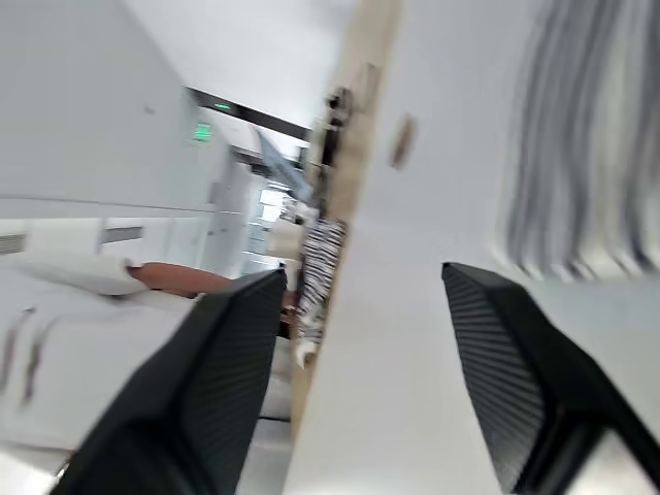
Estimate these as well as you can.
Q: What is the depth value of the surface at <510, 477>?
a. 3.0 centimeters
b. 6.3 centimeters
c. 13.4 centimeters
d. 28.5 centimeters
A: b
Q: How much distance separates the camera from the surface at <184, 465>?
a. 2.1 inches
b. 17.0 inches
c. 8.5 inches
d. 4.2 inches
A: a
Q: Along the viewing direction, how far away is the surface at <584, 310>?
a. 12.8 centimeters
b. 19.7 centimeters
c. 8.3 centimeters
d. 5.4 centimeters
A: a
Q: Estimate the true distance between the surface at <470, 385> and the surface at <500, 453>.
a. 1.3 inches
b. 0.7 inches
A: b
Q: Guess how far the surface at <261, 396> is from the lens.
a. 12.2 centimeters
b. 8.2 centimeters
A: b
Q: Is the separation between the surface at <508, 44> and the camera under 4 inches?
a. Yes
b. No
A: b
